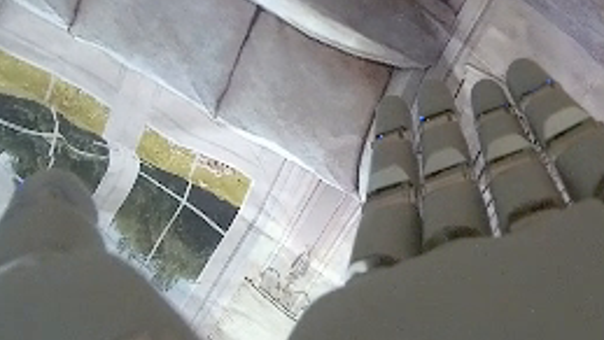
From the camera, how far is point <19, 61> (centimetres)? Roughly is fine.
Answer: From where the picture was taken, point <19, 61> is about 69 centimetres away.
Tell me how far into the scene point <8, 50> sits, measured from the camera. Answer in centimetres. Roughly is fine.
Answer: Seen from the camera, point <8, 50> lies at a depth of 68 centimetres.
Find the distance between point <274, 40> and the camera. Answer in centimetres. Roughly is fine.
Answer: The depth of point <274, 40> is 58 centimetres.
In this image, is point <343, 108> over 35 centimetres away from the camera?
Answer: yes
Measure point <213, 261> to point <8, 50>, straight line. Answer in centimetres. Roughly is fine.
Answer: Measured in 3D, the distance from point <213, 261> to point <8, 50> is 35 centimetres.
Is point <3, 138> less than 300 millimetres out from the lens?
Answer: no
